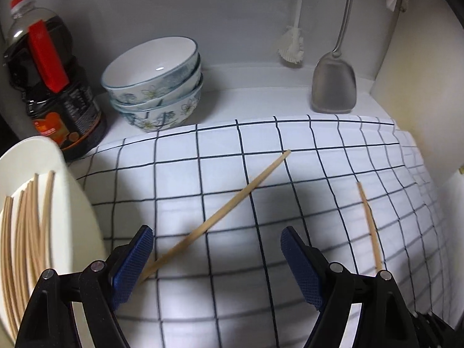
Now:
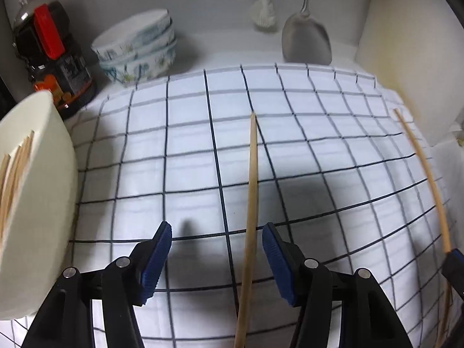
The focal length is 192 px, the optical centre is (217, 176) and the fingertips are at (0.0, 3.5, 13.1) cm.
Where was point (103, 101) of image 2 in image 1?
[120, 145]
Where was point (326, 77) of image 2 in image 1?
[353, 127]
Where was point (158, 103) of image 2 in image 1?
[188, 160]
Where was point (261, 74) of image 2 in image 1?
[295, 129]
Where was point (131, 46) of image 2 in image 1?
[155, 92]
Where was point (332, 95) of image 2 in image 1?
[358, 149]
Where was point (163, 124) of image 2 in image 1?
[197, 188]
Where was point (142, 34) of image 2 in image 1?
[168, 77]
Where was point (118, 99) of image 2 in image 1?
[139, 146]
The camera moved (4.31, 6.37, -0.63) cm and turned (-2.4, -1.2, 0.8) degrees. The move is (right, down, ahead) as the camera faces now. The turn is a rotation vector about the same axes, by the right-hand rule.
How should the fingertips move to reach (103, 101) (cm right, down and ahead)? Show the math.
In image 1: (120, 145)
Lens distortion: too large to triangulate
Depth ≈ 22.0 cm
Right of the camera ≈ -15.9 cm
Down from the camera ≈ -10.6 cm
From the fingertips = (right, down, depth) - fingertips = (-15.9, -10.6, 22.0) - (0.0, 3.5, 13.1) = (-15.9, -14.1, 8.9) cm
Is that point where the fingertips would close? no
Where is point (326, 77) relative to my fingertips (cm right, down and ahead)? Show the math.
In image 1: (353, 127)
Lens distortion: too large to triangulate
Depth ≈ 22.2 cm
Right of the camera ≈ 16.1 cm
Down from the camera ≈ -14.8 cm
From the fingertips = (right, down, depth) - fingertips = (16.1, -14.8, 22.2) - (0.0, 3.5, 13.1) = (16.1, -18.3, 9.1) cm
Is that point where the fingertips would close? no
